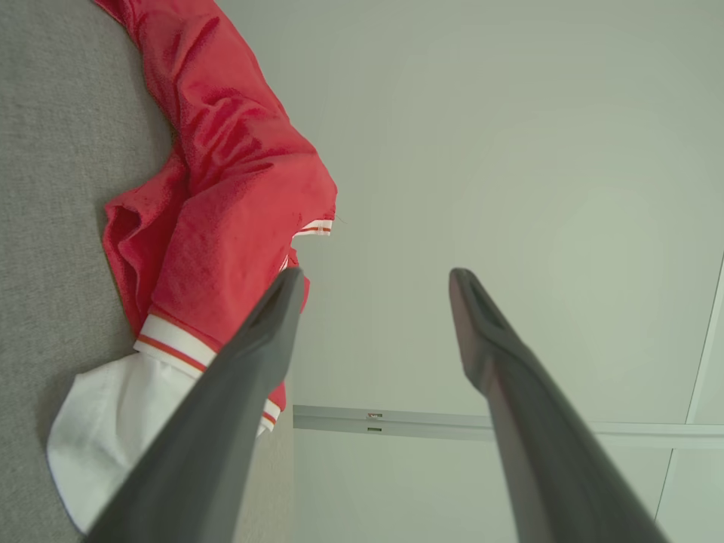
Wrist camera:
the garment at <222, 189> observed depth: 20.5 cm.
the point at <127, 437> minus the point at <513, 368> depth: 9.8 cm.
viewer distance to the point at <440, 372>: 88.7 cm.
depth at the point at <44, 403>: 16.0 cm.
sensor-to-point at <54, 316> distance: 16.3 cm.
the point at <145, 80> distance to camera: 22.2 cm.
